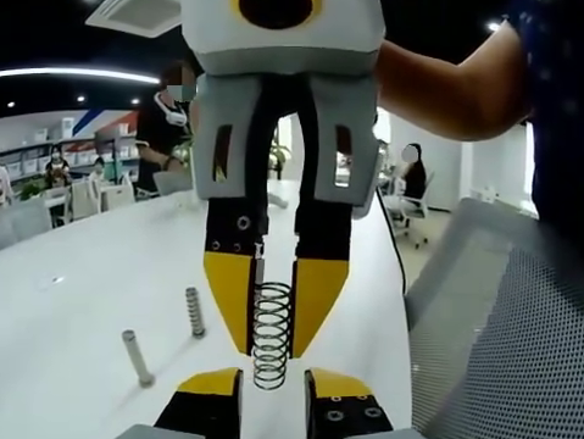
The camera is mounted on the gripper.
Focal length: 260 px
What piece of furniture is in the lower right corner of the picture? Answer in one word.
Chair

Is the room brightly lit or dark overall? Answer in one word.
Bright

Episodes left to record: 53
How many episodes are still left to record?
There are 53 episodes left to record.

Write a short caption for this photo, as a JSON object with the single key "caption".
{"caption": "A gripper at work over a white table in a busy office"}

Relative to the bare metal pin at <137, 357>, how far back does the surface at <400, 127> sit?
about 451.0 cm

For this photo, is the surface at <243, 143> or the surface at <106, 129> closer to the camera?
the surface at <243, 143>

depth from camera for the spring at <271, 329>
about 10.4 cm

